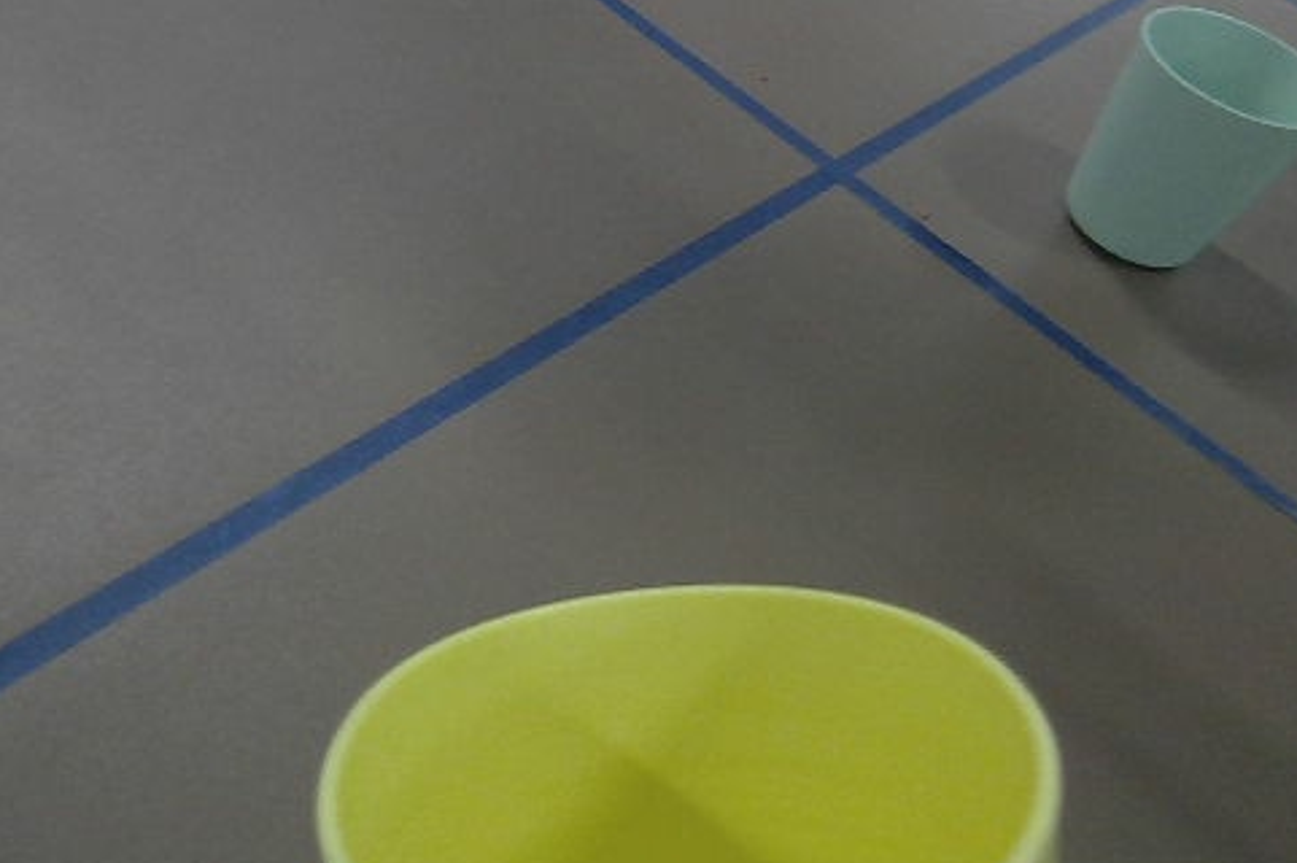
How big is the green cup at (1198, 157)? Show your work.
Actual size ≈ 10.2 cm
Endpoints: (1146, 266), (1259, 31)
Size in pixels = √((1259 - 1146)² + (266 - 31)²) = 261 px
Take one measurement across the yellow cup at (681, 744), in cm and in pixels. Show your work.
Actual size ≈ 7.4 cm
Endpoints: (333, 744), (1052, 744)
Size in pixels = 1052 - 333 = 719 px
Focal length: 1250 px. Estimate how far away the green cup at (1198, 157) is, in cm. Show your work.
Depth = focal length × actual size / size in pixels = 1250 × 10.2 / 261 = 48.9 cm
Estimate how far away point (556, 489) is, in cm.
36.3
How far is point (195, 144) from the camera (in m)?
0.43
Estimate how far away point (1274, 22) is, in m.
0.71
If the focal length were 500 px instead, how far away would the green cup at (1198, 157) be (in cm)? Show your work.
Depth = focal length × actual size / size in pixels = 500 × 10.2 / 261 = 19.5 cm
